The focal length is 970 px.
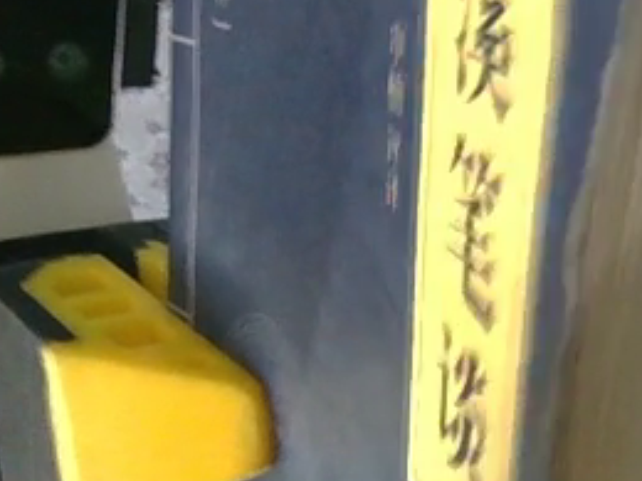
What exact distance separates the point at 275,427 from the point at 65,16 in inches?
4.15

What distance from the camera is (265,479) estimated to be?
0.163 m

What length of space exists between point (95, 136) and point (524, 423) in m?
0.174

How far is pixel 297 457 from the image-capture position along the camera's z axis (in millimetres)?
147

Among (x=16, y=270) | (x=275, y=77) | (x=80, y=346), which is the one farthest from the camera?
(x=16, y=270)

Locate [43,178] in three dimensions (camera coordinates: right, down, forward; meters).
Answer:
(-0.061, -0.014, 0.223)

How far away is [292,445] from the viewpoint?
5.88 inches

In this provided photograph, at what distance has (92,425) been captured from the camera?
16.5cm

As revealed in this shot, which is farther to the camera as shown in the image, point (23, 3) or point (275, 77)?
point (23, 3)

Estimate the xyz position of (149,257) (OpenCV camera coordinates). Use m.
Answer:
(-0.035, 0.004, 0.206)

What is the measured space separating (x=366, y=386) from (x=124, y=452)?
63 millimetres

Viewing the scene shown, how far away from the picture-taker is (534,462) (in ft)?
0.234

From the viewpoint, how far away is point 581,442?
0.070 metres

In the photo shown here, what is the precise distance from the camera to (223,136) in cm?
16.0

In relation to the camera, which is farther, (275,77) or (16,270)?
(16,270)

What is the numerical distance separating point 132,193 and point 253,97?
58.3cm

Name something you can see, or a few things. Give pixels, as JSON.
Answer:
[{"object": "yellow title strip", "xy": [490, 119]}]

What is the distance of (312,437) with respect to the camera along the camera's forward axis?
5.52 inches
